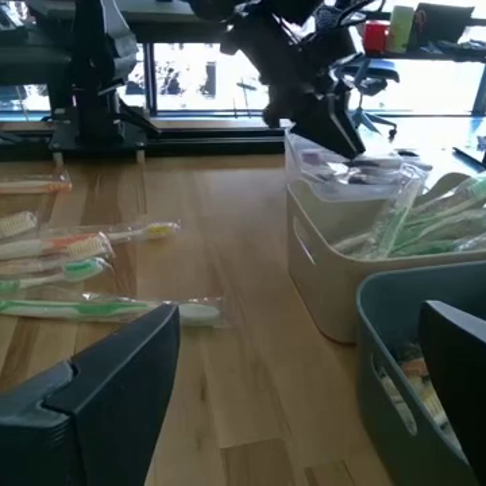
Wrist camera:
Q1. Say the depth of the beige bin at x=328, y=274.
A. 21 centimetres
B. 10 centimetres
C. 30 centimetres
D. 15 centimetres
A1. C

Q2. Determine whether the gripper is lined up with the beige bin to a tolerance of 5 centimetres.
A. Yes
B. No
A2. B

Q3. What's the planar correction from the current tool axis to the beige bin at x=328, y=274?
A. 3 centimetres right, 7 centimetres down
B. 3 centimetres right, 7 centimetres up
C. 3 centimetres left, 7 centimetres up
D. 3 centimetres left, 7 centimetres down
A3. A

